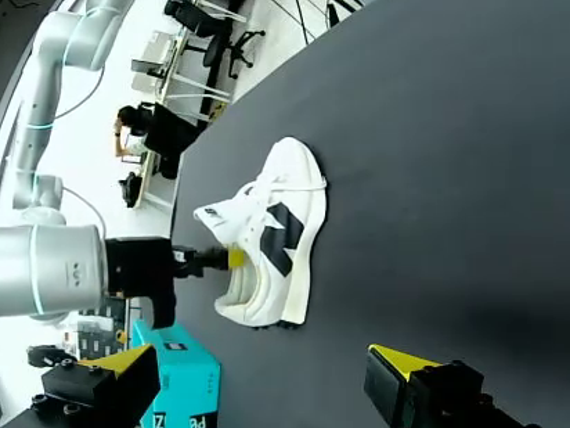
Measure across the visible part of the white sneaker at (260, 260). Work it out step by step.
True size ~ 21.7 cm
Edges: (260, 173), (260, 326)
Apparent size = 326 - 173 = 153 px
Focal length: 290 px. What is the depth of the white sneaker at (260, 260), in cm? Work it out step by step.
Depth = focal length * true size / apparent size = 290 * 21.7 / 153 = 41.1 cm
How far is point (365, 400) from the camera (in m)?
0.29
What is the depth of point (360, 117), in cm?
36.9
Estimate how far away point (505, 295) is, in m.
0.19
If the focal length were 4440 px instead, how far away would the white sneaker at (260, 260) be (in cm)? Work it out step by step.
Depth = focal length * true size / apparent size = 4440 * 21.7 / 153 = 629.7 cm
